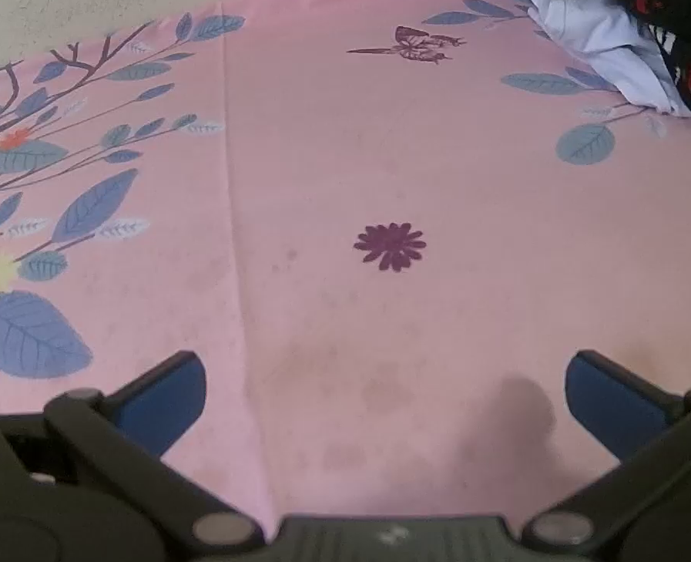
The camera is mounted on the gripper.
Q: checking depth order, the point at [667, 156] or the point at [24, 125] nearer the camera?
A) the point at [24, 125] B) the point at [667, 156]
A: B
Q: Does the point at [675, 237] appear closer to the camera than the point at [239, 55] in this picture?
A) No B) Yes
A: B
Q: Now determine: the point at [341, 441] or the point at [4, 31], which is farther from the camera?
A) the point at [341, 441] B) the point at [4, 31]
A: B
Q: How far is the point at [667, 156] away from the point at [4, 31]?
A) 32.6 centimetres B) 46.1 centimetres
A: B
